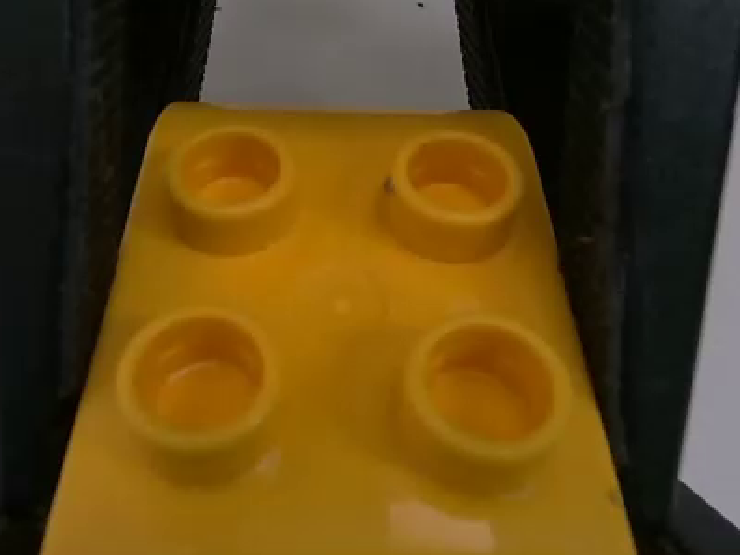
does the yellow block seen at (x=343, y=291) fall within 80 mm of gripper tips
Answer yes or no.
Yes.
